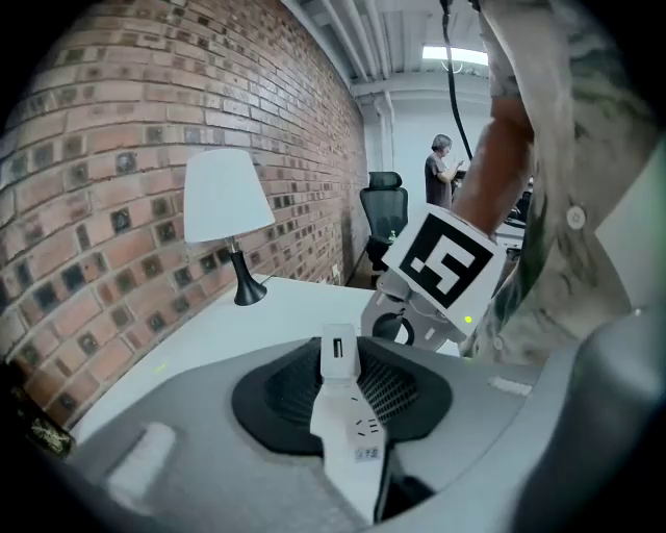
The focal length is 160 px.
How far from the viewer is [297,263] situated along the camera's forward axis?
762 mm

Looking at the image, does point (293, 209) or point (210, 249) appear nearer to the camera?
point (210, 249)

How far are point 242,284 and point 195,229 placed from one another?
0.182 m

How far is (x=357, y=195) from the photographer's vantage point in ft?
5.937

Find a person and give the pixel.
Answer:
(439,171)

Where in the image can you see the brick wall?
(125, 135)

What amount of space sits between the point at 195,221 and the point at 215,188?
0.225 feet

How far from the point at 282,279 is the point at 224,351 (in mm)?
261

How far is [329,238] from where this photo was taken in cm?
112.1

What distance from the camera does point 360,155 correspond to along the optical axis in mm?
1863

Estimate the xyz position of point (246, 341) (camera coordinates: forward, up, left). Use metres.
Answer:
(0.260, -0.149, 0.168)

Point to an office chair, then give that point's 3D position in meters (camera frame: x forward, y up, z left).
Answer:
(382, 213), at (1.255, 0.424, -0.406)

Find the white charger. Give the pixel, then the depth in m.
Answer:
(344, 401), 0.167 m

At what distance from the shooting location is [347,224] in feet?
4.836

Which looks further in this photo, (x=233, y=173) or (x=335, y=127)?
(x=335, y=127)

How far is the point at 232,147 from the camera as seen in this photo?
1.192 ft

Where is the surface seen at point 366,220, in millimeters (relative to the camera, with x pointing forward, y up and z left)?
(2415, 702, -520)

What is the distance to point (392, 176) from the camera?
1.184 meters

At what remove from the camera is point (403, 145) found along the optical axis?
1889 millimetres

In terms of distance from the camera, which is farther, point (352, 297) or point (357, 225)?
point (357, 225)

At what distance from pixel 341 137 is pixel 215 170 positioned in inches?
54.59

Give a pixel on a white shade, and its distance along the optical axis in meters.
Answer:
(224, 203), 0.234 meters
